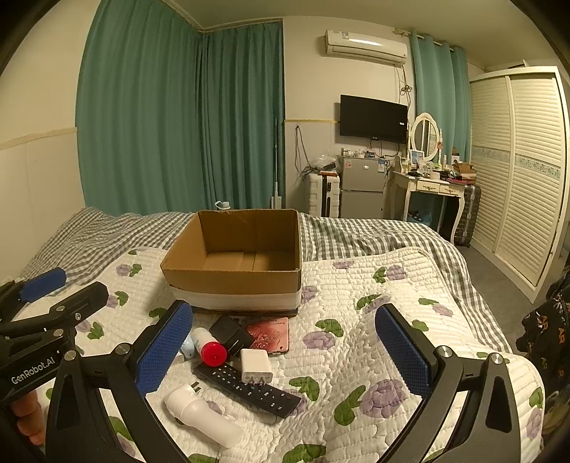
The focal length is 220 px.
Operator: Estimate the distance that separates the empty cardboard box at [234, 259] and the point at [431, 185]. A rough figure will do.
Robot: around 1958 mm
Operator: How far into the scene is the point at [272, 333], counting from the camera? A rough figure will do.
Robot: around 320 mm
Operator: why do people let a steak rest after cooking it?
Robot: resting lets the juices settle back through the meat so less runs out when you cut it.
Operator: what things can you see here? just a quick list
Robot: cardboard box, remote, white bottle, bed, curtains, tv, fridge, wardrobe
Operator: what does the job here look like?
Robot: it looks like the small items on the bed are going to be packed into the cardboard box.
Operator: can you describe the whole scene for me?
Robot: it's a bedroom with a bed covered in a quilted floral spread, with an open cardboard box and some small items on it. behind the bed there are green curtains, a wall-mounted tv, an air conditioner and a white vanity table with a mirror. black gripper arms with blue pads show at the edges of the view.
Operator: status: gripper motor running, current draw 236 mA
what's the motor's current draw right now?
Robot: the gripper motor is drawing 236 mA.
